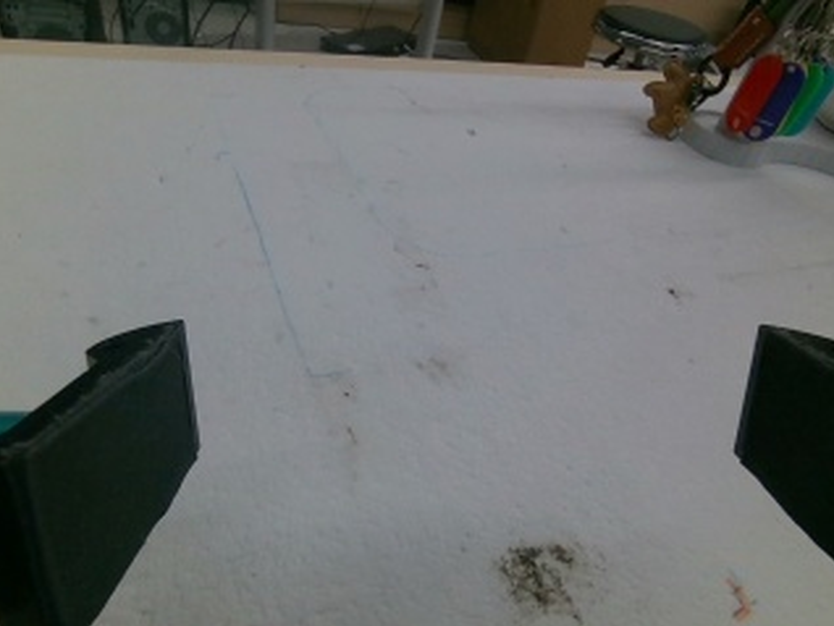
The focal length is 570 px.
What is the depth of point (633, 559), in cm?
15.8
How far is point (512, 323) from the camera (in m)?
0.222
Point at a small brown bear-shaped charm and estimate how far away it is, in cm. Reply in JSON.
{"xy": [670, 92], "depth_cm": 38.4}
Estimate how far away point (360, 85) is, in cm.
36.9
